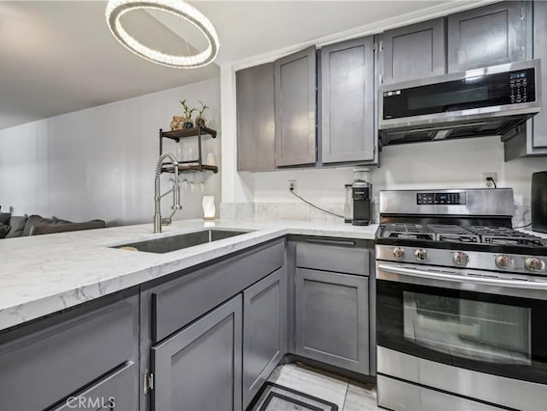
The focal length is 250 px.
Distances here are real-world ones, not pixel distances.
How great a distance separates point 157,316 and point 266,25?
1884mm

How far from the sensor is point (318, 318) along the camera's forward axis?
162cm

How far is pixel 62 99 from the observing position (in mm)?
3440

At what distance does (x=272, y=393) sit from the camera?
149 centimetres

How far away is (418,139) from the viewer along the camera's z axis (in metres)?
1.84

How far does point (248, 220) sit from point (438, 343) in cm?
164

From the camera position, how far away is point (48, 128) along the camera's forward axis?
4.22 m

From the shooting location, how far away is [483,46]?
149 centimetres

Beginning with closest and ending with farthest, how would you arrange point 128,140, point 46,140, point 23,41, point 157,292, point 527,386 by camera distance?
1. point 157,292
2. point 527,386
3. point 23,41
4. point 128,140
5. point 46,140

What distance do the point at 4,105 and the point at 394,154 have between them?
5.12m

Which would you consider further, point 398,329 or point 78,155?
point 78,155

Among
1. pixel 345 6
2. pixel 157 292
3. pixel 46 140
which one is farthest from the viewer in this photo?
pixel 46 140

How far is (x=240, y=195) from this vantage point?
236cm

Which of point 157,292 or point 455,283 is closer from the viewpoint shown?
point 157,292

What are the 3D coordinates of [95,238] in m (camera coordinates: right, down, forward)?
(-0.86, 0.16, 1.26)

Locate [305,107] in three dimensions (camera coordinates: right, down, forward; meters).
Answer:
(0.25, -0.76, 1.96)

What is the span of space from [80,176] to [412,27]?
4.44 m

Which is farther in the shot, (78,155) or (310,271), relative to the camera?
(78,155)

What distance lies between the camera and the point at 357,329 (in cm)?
150

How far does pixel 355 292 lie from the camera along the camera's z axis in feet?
4.96

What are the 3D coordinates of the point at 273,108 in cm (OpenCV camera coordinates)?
(1, -80, 209)

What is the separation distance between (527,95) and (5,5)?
325 centimetres

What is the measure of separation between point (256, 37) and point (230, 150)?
891mm
